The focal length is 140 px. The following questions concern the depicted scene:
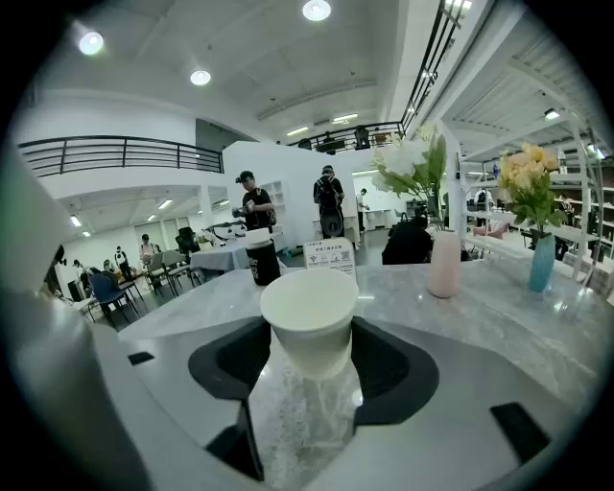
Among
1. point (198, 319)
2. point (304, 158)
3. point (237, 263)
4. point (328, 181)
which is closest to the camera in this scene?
point (198, 319)

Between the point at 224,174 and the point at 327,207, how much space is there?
3.797 metres

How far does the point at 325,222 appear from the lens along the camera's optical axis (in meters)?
2.451

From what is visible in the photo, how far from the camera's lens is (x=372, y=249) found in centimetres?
299.0

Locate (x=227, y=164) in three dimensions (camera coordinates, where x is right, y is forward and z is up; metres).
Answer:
(-2.548, 3.782, 2.574)

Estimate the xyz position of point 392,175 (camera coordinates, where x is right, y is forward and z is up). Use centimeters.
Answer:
(13.9, 21.0, 12.0)

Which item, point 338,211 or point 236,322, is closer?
point 236,322

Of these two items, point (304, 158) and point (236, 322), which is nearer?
point (236, 322)

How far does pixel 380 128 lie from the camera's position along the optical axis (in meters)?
3.748

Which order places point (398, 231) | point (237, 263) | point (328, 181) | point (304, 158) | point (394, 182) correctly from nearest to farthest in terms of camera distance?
1. point (394, 182)
2. point (237, 263)
3. point (398, 231)
4. point (328, 181)
5. point (304, 158)

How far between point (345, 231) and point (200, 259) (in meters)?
2.731

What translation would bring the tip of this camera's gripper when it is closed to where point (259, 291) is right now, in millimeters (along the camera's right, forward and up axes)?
(-130, 267, -66)

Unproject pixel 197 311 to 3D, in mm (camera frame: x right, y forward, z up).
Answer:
(-282, 291, -160)

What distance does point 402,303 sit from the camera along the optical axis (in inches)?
9.26

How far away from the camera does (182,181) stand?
2.895m

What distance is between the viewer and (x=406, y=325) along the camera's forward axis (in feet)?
0.605

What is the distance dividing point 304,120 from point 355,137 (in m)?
2.523

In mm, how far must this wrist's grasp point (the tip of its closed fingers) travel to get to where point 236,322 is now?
222

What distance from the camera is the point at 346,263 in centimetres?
33.5

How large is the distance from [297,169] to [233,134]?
12.074 feet

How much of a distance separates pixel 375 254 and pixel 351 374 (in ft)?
9.315

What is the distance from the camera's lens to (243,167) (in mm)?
3645

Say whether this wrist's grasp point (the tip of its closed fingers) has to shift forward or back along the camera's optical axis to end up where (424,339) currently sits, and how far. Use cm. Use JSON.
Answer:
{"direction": "forward", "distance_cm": 4.2}

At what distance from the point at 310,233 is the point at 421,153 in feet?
11.198

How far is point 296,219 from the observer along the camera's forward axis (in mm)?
3570

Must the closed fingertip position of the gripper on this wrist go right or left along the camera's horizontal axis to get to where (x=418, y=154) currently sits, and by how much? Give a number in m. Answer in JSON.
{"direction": "right", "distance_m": 0.162}

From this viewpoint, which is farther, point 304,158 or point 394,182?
point 304,158
